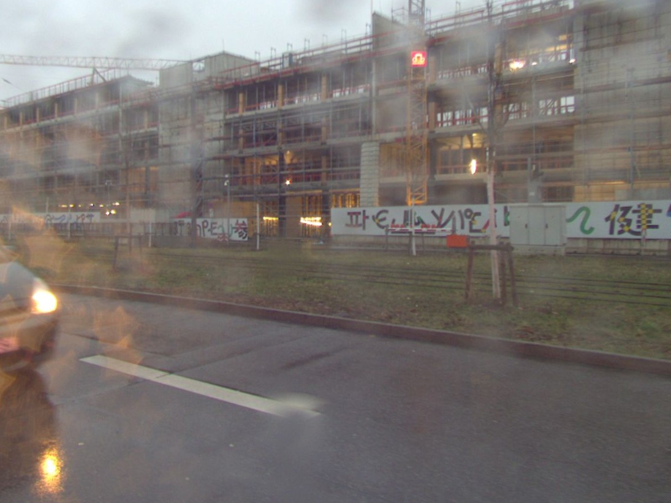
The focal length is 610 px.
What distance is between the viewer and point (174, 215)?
6885 centimetres

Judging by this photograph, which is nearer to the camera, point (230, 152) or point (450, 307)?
point (450, 307)

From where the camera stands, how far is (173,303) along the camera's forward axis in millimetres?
9814

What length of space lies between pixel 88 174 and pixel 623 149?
6149 centimetres

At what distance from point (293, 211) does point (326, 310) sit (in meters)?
51.8

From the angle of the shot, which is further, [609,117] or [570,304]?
[609,117]

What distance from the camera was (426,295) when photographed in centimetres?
1352

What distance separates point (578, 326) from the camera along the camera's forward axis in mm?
8333

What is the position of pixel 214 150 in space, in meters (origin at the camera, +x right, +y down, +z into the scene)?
(-13.13, -10.62, 64.76)

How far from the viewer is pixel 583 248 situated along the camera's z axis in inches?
1458

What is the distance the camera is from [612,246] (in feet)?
119

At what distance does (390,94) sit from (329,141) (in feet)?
24.0

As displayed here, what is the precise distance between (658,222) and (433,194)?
1821 cm

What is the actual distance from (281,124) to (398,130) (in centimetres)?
1303

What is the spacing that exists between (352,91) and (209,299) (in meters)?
46.5

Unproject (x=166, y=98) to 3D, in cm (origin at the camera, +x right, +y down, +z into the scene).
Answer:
(-1990, -1747, 6919)

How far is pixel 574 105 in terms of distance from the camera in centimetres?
4356

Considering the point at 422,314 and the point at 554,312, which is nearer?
the point at 422,314

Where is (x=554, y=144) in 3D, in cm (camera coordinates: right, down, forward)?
(1799, -868, 5275)

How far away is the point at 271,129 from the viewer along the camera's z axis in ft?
211

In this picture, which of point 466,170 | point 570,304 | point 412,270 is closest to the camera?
point 570,304

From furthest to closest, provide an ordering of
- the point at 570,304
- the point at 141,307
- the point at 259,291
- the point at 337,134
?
1. the point at 337,134
2. the point at 259,291
3. the point at 570,304
4. the point at 141,307

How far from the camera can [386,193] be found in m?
54.6
